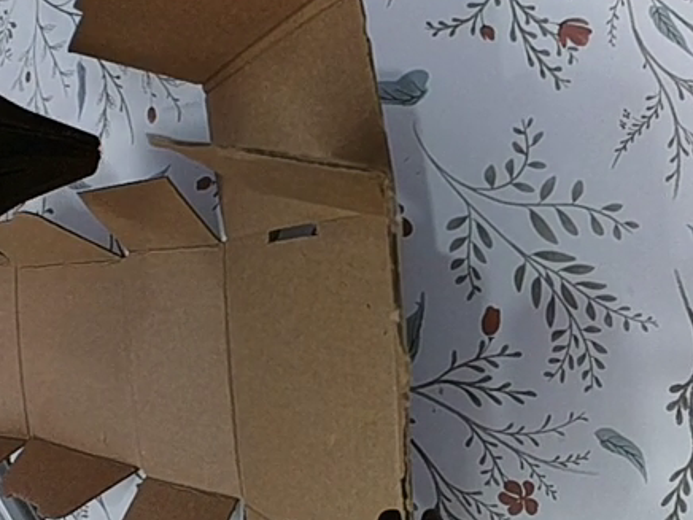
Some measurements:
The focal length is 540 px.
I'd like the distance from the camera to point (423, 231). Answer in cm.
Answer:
18.3
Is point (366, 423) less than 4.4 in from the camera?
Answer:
nope
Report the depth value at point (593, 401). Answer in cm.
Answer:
15.7
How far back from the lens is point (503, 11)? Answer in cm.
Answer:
17.2
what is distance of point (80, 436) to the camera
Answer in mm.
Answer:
249
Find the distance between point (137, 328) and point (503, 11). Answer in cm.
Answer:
20.1
